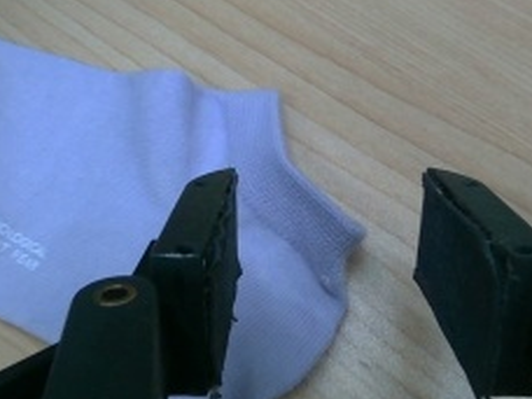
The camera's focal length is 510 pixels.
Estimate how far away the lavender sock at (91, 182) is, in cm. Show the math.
Actual size ≈ 8.0 cm
Edges: (6, 321), (161, 71)
Apparent size = sqrt((161 - 6)^2 + (321 - 71)^2) = 294 px
Distance from the camera = focal length * actual size / apparent size = 510 * 8.0 / 294 = 13.9 cm
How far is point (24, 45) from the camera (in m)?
0.180
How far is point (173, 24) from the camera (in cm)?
17.7
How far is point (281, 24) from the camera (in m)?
0.173
